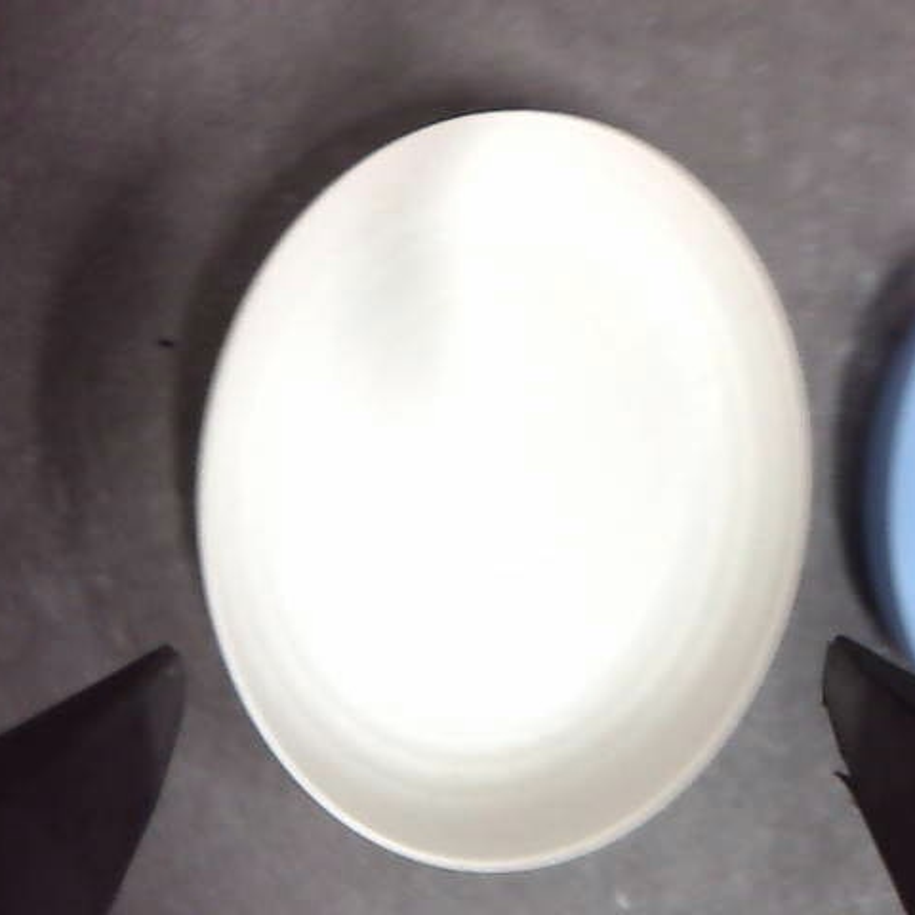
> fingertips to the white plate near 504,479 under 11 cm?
No
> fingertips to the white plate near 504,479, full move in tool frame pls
Left by 0.2 cm, down by 2.5 cm and forward by 13.4 cm
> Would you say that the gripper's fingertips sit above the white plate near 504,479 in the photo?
No
